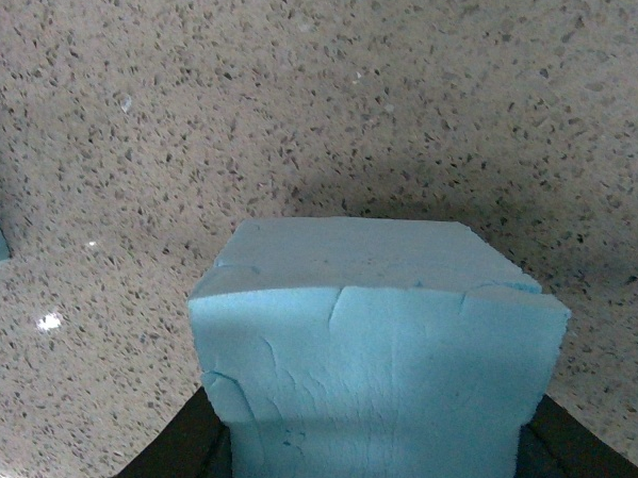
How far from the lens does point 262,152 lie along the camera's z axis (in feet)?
0.454

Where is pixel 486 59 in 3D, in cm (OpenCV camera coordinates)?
(4.8, -5.2, 12.3)

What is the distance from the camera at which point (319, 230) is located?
0.093 m

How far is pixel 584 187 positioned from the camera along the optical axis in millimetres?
124

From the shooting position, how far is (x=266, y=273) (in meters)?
0.071

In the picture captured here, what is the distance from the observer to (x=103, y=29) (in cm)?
14.1

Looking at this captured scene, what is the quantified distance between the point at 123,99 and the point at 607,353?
0.583 feet

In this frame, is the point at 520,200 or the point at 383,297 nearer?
the point at 383,297

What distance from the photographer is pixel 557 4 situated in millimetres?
117

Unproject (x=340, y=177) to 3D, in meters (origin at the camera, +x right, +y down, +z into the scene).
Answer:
(0.007, -0.019, 0.135)

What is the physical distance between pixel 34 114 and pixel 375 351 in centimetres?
15.3

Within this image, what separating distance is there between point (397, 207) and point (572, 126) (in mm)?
54

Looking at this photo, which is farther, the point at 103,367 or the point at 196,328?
the point at 103,367

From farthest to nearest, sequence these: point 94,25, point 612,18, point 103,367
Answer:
point 103,367 > point 94,25 > point 612,18

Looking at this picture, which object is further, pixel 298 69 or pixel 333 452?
pixel 298 69

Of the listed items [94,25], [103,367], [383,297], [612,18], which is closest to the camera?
[383,297]

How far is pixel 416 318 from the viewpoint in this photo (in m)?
0.065

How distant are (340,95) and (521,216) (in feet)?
0.217

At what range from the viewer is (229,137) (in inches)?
5.49

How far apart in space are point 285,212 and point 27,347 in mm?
125

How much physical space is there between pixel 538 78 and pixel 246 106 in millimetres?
87

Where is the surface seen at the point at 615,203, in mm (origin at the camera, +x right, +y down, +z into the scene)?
(86, -10, 123)

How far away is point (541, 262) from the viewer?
0.130 m
